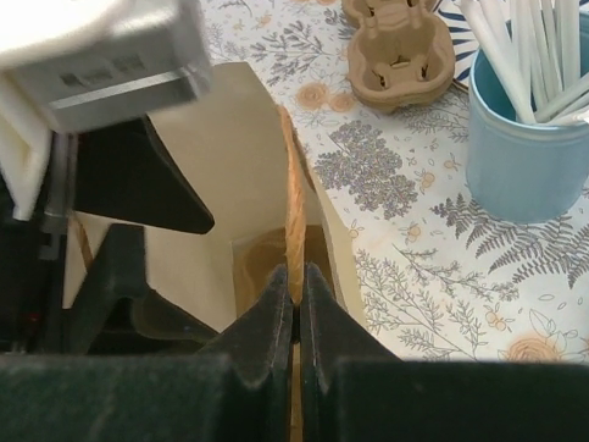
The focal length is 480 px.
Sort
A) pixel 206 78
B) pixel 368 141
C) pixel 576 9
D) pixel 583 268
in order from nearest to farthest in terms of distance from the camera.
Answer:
pixel 206 78 → pixel 576 9 → pixel 583 268 → pixel 368 141

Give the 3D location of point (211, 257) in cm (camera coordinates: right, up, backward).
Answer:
(-6.8, -2.9, -39.3)

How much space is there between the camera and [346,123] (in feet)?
1.774

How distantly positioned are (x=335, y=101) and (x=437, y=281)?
0.792 ft

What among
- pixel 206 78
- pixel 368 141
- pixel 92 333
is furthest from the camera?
pixel 368 141

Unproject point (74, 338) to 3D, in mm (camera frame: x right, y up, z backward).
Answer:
(-70, -37, -153)

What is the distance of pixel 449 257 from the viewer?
1.470ft

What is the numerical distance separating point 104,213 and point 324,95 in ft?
1.234

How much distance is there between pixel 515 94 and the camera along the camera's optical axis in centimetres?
36.1

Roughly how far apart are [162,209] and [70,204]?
0.349ft

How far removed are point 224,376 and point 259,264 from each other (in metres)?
0.394

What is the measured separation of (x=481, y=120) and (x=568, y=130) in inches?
2.37

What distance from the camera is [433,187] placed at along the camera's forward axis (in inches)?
18.89

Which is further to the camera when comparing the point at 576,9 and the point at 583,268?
the point at 583,268

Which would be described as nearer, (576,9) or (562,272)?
(576,9)

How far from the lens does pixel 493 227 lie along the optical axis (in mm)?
446

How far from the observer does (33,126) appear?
0.117m

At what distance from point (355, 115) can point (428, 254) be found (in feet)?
0.605

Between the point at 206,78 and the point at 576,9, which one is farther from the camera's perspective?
the point at 576,9

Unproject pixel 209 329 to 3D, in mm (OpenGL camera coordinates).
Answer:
(-37, -46, -207)

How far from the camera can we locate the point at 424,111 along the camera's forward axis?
0.517m

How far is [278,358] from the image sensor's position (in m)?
0.080

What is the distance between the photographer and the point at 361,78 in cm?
49.0
